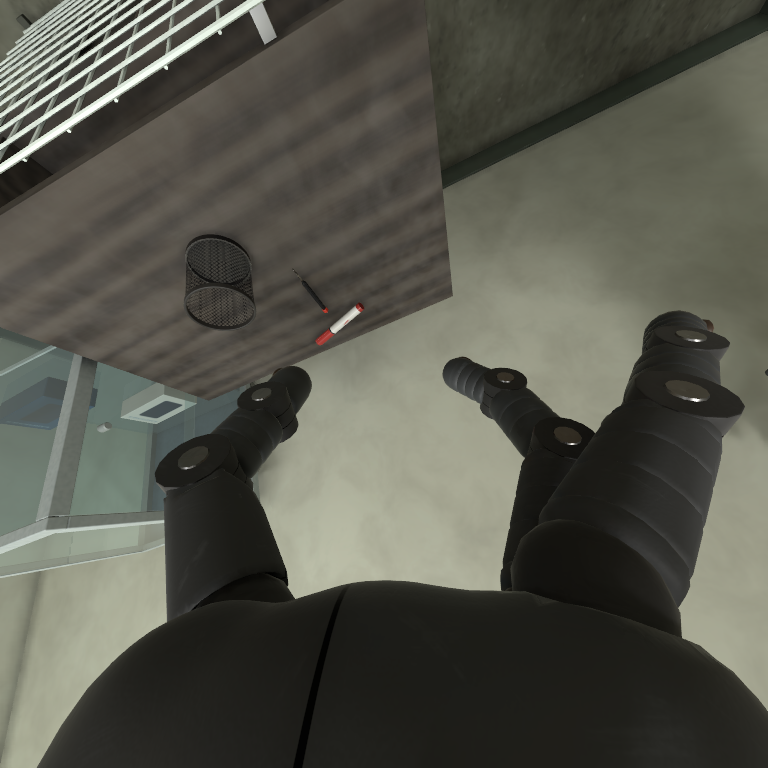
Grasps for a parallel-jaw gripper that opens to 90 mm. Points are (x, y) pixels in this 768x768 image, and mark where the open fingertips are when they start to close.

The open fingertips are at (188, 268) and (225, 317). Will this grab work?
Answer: Yes

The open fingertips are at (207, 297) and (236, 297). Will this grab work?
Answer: No

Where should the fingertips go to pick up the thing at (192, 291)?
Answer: [[180, 289], [257, 297]]

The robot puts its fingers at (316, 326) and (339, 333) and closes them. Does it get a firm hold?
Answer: Yes

